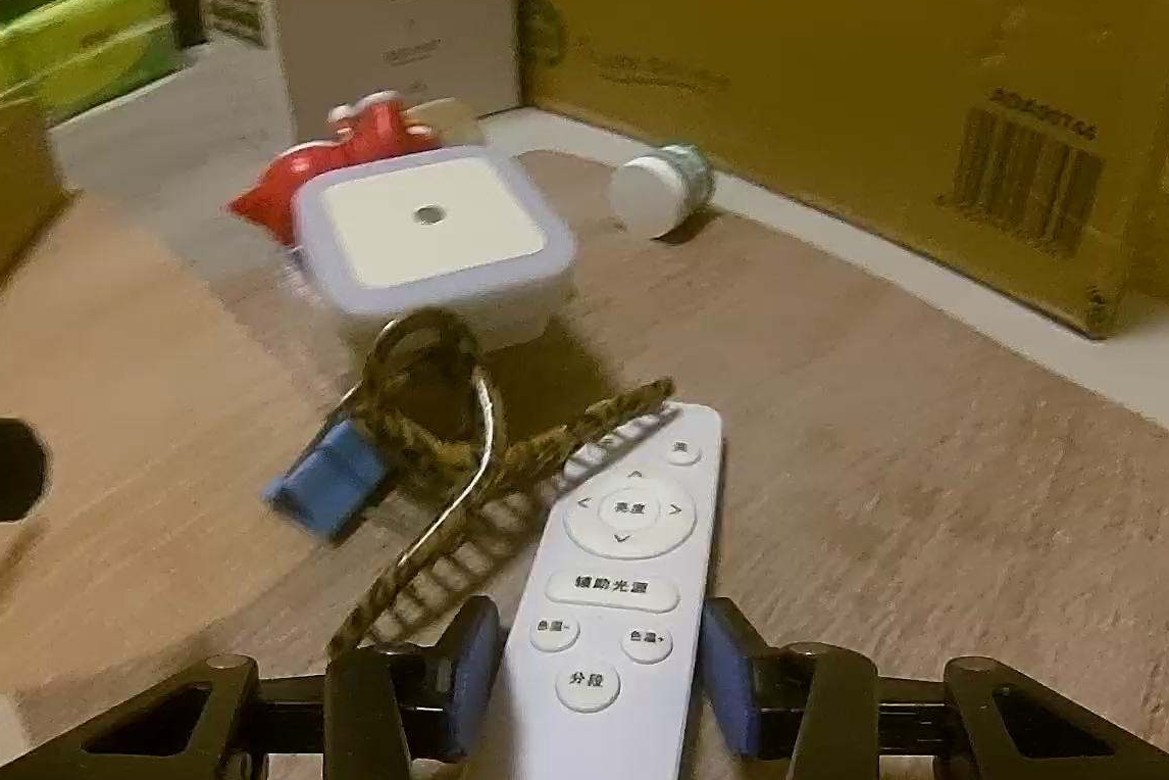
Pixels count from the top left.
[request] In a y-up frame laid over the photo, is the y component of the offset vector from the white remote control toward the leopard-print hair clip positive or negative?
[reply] positive
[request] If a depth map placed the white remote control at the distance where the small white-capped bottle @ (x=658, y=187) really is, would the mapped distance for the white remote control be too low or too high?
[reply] too high
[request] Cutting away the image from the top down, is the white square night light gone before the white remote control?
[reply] yes
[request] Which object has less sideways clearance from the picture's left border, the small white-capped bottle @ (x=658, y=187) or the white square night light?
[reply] the white square night light
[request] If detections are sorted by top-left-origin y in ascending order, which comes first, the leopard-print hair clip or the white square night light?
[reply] the white square night light
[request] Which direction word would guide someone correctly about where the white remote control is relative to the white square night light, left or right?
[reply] right
